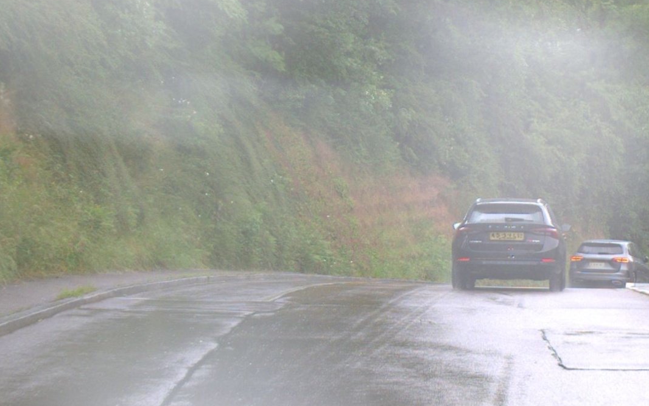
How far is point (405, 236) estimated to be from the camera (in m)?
63.1

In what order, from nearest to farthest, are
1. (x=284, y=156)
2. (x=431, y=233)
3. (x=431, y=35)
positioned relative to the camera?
(x=284, y=156), (x=431, y=233), (x=431, y=35)

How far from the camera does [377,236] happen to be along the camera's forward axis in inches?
2378

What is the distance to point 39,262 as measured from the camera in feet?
92.4

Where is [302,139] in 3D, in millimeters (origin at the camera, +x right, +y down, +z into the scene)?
(-605, -1720, 56857)

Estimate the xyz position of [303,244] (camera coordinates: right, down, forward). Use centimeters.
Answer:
(-51, 100, 5068)

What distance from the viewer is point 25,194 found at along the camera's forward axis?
28.5 metres

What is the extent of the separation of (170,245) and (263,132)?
1419 centimetres

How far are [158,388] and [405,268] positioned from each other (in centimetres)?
4681

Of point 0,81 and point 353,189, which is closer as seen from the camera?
point 0,81

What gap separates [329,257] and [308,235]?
1820 mm

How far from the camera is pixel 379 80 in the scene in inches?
2490

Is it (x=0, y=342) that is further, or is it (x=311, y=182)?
(x=311, y=182)

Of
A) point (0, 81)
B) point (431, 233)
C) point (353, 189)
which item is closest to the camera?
point (0, 81)

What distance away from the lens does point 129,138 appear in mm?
36514

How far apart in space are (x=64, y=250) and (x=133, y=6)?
12.6 m

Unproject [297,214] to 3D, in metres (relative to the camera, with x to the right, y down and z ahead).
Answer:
(-0.66, 0.30, 51.46)

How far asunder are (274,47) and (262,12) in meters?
6.33

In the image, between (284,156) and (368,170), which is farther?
(368,170)

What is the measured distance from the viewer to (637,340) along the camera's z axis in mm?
19367

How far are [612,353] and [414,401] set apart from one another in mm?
4422

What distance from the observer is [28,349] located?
679 inches

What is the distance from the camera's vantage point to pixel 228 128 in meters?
46.2
